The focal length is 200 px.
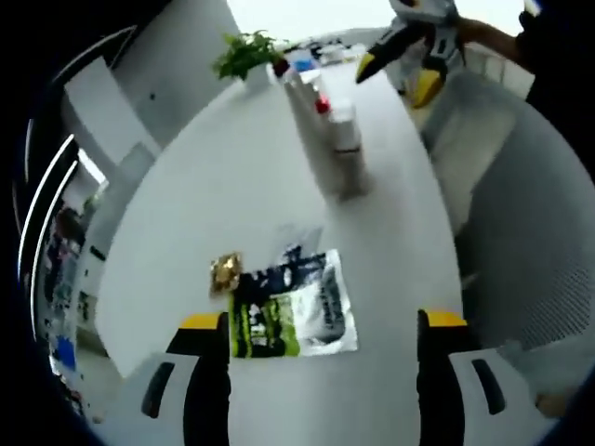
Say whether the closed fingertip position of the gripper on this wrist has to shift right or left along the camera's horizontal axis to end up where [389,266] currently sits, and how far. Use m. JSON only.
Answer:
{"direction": "right", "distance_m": 0.084}

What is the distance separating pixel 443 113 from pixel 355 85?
1.229 ft

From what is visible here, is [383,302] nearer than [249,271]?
Yes

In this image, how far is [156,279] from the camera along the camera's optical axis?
30.5cm

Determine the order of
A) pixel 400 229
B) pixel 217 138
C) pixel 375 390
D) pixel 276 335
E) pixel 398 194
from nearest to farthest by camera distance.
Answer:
pixel 375 390 → pixel 276 335 → pixel 400 229 → pixel 398 194 → pixel 217 138

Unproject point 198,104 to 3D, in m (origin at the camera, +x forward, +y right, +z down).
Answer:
(1.924, -1.604, -1.684)

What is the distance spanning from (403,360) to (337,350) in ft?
0.232

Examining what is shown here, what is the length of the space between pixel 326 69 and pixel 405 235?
892 mm

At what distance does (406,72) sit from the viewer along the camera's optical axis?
4.700 feet

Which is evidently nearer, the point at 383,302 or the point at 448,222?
the point at 383,302

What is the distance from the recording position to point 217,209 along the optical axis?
0.346 metres

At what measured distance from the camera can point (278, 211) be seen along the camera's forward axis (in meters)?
0.296

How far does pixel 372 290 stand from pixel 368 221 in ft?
0.289

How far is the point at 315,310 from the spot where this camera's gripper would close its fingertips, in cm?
8.9

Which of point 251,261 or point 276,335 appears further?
point 251,261

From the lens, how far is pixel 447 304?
16.7cm

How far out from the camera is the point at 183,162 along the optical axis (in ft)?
1.827

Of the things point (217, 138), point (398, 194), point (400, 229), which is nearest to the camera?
point (400, 229)

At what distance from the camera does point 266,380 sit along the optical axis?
0.570 feet

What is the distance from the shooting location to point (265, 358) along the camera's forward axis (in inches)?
7.44

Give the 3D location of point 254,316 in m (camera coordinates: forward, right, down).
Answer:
(0.217, -0.077, 0.108)

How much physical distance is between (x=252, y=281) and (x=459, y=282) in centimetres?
25.6

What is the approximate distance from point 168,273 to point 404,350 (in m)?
0.409

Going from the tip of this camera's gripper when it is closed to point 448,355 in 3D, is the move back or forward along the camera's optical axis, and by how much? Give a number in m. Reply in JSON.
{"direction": "back", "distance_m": 0.069}

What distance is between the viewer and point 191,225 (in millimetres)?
349

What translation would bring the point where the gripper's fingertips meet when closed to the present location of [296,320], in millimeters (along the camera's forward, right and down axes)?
(79, -20, 52)

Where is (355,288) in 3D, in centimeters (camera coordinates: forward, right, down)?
(20.8, 4.3, 6.6)
